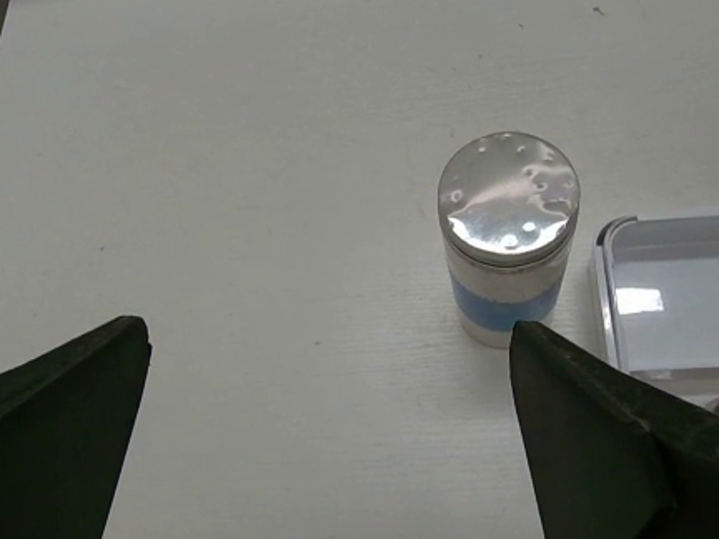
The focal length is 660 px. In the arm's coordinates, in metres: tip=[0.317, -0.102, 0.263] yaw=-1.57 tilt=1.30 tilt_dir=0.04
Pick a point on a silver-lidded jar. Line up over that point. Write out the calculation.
Silver-lidded jar: at (506, 187)
Spot straight below the gripper: (415, 464)
Offset right in the image ≈ 0.054 m
Offset up in the image ≈ 0.090 m
Image right, in the arm's axes = (cos(yaw), sin(yaw)) = (cos(-1.57), sin(-1.57)) = (0.001, -1.000)
Image up, in the arm's axes = (-sin(yaw), cos(yaw)) = (1.000, 0.001)
Move = offset right · image right + offset up · image up = 0.054 · (0.001, -1.000) + 0.090 · (1.000, 0.001) = (0.090, -0.054) m
Target = tip + move = (0.317, -0.102) + (0.090, -0.054) = (0.407, -0.156) m
Distance to move = √(0.090² + (-0.054)²) = 0.105 m
Lined up already (within 0.02 m)? 0.105 ≥ 0.02, so no
